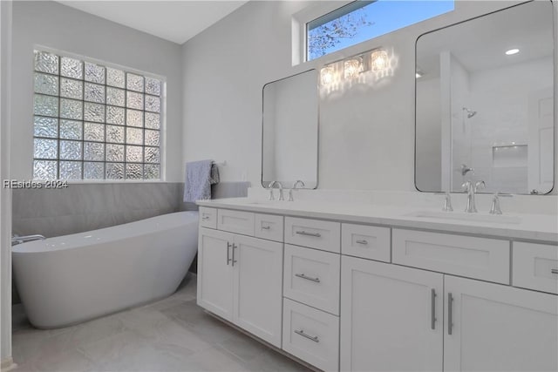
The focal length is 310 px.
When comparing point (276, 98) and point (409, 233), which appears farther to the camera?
point (276, 98)

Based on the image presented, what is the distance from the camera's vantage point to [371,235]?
4.30ft

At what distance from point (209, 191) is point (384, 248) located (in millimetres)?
2098

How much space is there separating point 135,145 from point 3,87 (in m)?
1.77

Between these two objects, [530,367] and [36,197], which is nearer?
[530,367]

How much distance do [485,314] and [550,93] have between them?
1.07 metres

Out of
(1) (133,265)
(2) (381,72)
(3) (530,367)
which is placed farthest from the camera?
(1) (133,265)

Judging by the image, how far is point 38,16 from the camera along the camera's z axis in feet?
8.81

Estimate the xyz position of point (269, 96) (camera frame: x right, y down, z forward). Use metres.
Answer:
(-0.08, -0.76, 2.59)

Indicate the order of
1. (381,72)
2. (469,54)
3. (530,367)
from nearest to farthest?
(530,367), (469,54), (381,72)

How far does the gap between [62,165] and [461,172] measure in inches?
128

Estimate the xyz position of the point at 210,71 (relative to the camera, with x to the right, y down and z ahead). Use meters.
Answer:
(-0.72, -1.21, 3.23)

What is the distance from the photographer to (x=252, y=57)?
2756 millimetres

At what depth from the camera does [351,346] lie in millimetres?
1361

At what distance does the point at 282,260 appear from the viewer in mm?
1655

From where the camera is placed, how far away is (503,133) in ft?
4.92

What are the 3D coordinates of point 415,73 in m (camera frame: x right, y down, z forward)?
(0.79, -0.65, 1.77)

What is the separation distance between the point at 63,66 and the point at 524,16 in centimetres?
351

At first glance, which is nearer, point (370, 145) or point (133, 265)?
point (370, 145)

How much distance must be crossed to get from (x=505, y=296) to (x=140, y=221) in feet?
10.1

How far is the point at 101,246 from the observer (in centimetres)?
219

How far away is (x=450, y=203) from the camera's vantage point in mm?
1537

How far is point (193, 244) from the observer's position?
8.99 ft
